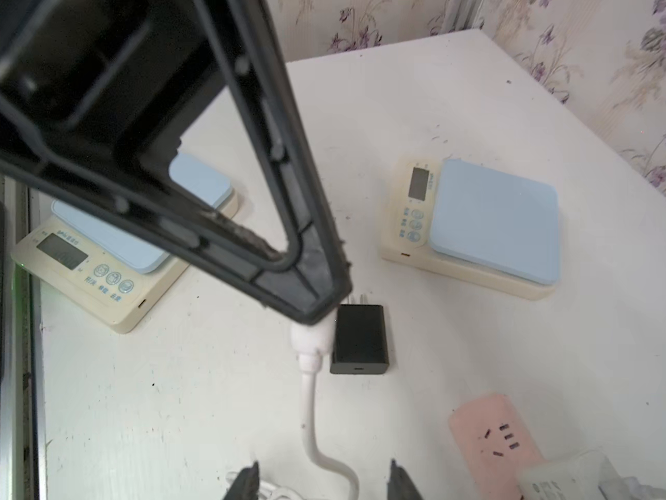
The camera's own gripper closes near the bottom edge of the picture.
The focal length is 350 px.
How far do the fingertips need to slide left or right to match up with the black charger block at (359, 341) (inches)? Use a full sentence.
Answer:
Lining my fingers up with the black charger block at (359, 341) takes a sideways move of 1.2 in to the right.
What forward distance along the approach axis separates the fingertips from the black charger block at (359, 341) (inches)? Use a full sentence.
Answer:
Projected onto the approach axis, the distance from the fingertips to the black charger block at (359, 341) comes to 6.8 in.
